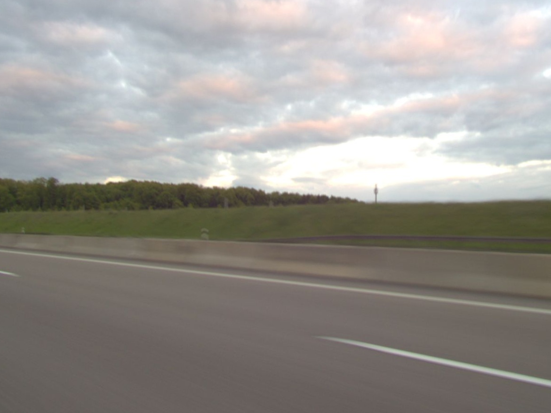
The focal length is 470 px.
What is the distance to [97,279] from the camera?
12936mm

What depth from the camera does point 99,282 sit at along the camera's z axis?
12.2 m

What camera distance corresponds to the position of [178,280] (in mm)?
12434

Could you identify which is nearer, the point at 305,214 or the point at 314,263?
the point at 314,263

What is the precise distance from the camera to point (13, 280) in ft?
42.8

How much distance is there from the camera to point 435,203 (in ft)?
123

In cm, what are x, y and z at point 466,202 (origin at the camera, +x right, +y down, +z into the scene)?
(1504, -27, 3608)

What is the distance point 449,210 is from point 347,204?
1111cm

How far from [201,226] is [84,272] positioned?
39.4m

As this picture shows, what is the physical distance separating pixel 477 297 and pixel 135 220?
63783 mm

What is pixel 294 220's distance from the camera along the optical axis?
4541cm

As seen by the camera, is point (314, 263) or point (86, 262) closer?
point (314, 263)

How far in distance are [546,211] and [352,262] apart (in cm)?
2463

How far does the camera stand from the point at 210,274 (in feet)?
44.5

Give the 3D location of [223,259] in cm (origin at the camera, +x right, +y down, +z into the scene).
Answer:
(-165, 165, 1517)

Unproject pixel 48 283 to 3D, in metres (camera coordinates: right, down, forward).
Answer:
(-5.60, 1.87, 11.96)

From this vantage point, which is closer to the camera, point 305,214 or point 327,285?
point 327,285

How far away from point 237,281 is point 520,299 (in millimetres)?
6515

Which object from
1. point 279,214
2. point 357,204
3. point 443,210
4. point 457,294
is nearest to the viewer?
point 457,294

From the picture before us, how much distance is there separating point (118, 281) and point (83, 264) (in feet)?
22.5

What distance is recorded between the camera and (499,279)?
907 cm

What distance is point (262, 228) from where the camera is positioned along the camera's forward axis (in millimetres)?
46831

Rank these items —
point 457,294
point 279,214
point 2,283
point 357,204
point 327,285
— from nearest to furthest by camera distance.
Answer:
point 457,294
point 327,285
point 2,283
point 357,204
point 279,214
